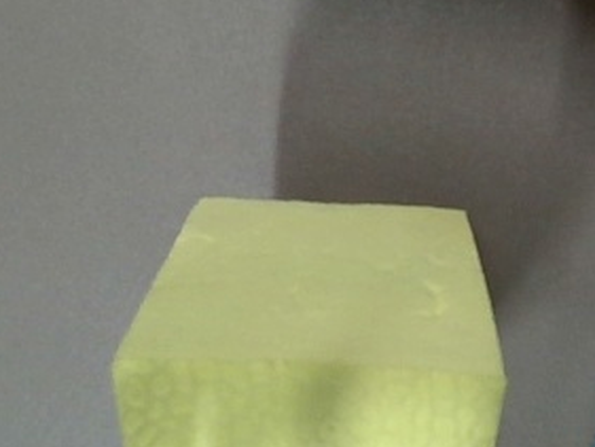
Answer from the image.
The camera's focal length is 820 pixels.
The range from the camera to point (310,140) is 20.9 centimetres.
The range from the camera to point (301,386) is 12.9 centimetres.
Point (310,140) and point (301,386) are 9.2 centimetres apart.
The image puts point (17,162) at a depth of 22.6 centimetres.
